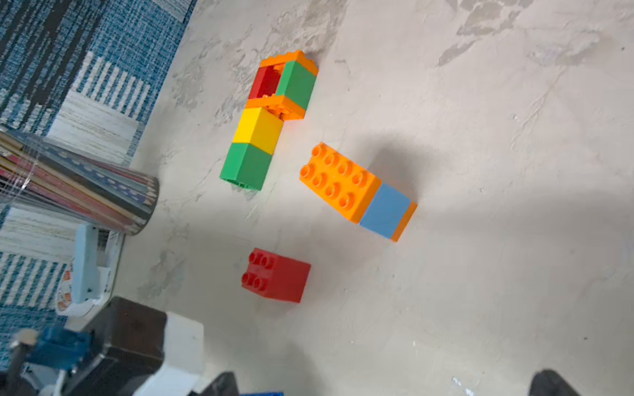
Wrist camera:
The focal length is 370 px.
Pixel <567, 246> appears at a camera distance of 19 centimeters.
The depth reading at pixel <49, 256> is 70 centimeters.
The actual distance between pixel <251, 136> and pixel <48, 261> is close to 49 centimeters.
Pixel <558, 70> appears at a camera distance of 23 centimeters.
